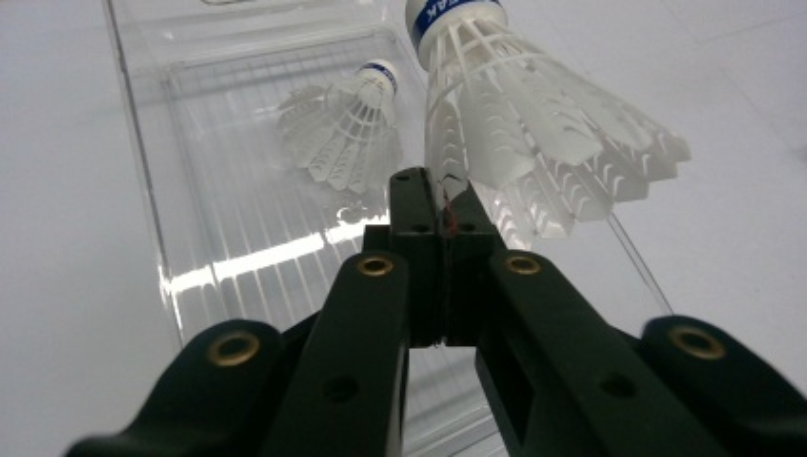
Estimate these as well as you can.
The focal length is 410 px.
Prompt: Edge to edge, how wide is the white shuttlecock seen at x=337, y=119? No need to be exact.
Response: 63mm or so.

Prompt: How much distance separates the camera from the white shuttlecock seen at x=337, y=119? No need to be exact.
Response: Close to 235mm.

